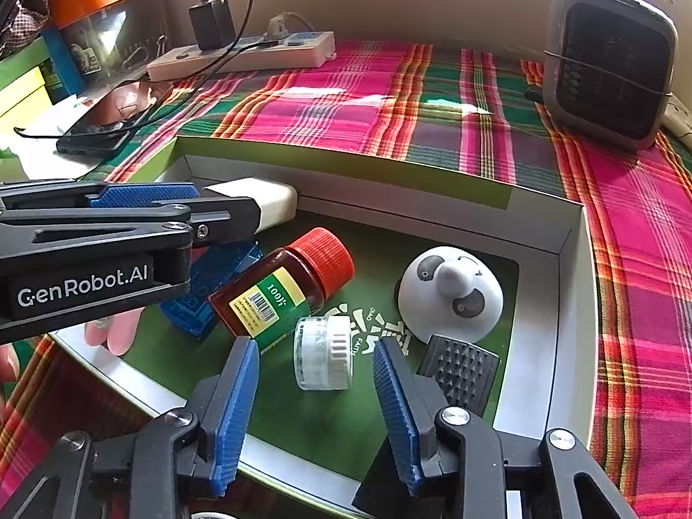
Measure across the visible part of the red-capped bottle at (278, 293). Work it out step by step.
Physical span ≈ 5.6 cm
Opposite edges: (228, 329), (344, 247)
Apparent span = √((344 - 228)² + (329 - 247)²) = 142 px
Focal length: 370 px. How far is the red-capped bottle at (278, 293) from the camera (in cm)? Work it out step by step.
Depth = focal length × physical span / apparent span = 370 × 5.6 / 142 = 14.6 cm
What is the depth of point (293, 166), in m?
0.20
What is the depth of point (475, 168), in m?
0.22
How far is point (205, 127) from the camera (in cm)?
29.6
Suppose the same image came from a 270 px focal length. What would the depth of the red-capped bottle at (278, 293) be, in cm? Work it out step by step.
Depth = focal length × physical span / apparent span = 270 × 5.6 / 142 = 10.6 cm
